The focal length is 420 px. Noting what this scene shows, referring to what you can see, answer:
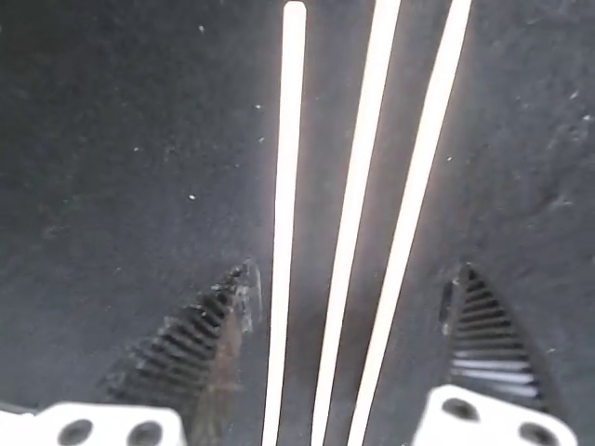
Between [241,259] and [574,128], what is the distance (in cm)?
11.6

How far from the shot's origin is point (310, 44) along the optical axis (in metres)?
0.120

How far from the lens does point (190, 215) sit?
14.2cm

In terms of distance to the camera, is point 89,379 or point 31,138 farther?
point 89,379

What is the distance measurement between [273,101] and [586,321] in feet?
0.479

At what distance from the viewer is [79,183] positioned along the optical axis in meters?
0.137

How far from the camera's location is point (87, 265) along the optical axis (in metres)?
0.150

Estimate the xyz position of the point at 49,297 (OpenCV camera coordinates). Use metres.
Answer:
(-0.090, 0.030, 0.156)

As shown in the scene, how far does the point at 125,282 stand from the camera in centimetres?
15.3

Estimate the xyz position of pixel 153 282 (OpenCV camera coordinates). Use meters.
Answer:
(-0.050, 0.024, 0.153)

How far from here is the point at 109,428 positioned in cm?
7.2

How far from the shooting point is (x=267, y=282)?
0.154 metres

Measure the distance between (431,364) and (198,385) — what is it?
118mm

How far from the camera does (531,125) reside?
0.430ft

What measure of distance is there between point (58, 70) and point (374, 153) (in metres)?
0.097

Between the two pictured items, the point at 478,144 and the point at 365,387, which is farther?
the point at 365,387

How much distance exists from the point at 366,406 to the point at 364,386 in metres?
0.012

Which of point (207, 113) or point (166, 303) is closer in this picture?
point (207, 113)

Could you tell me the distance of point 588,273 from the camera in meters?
0.154

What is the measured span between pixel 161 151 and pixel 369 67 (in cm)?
6.9

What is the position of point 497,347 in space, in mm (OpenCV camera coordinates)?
(42, 26, 86)
